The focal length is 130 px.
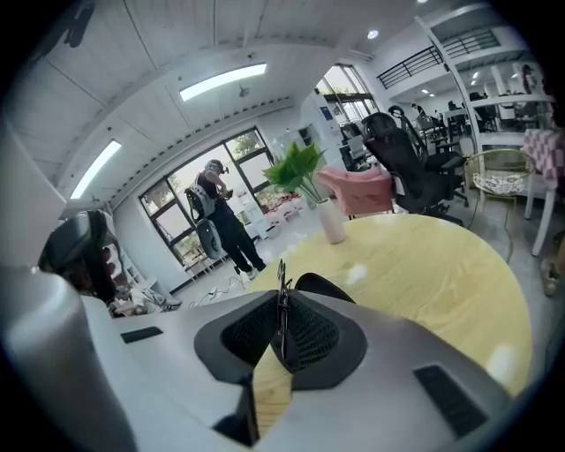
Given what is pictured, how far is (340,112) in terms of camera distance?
12.048 ft

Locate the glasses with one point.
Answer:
(281, 276)

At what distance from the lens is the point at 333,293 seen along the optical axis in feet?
0.644

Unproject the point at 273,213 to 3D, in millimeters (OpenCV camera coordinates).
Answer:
(-216, -271, 2924)

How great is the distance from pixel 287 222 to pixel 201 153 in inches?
106.01

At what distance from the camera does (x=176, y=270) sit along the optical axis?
8.976ft

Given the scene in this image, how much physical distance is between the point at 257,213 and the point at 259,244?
67.8 centimetres

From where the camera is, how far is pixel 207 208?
1.297 m

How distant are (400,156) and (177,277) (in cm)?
441.9

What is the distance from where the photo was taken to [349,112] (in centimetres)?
373.3

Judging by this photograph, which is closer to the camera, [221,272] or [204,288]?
[204,288]

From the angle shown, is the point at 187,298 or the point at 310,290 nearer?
the point at 310,290

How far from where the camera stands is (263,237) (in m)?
2.886

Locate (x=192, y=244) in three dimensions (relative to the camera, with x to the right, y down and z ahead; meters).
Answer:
(-2.313, 0.473, 3.004)

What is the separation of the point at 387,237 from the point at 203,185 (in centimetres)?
153.1

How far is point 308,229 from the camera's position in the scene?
2.352 metres

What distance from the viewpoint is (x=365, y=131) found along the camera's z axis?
2.483 ft
